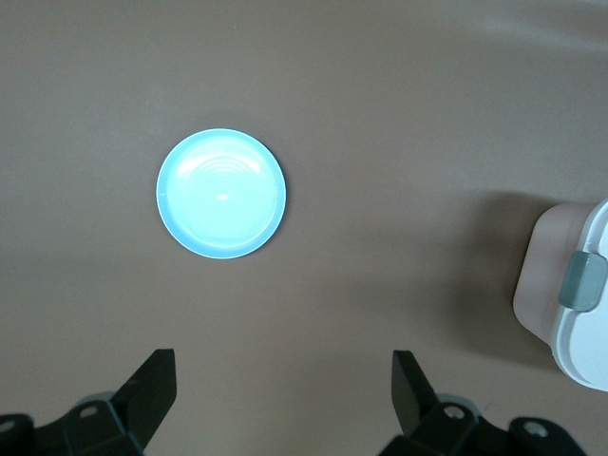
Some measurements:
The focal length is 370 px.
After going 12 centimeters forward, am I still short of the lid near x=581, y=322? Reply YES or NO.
YES.
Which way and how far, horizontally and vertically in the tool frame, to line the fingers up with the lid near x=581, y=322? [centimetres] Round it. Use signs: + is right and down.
(+32, +6)
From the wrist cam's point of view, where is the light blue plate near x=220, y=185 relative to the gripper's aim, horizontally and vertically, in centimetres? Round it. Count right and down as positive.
(-12, -10)
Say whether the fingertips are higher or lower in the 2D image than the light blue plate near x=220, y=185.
Lower.
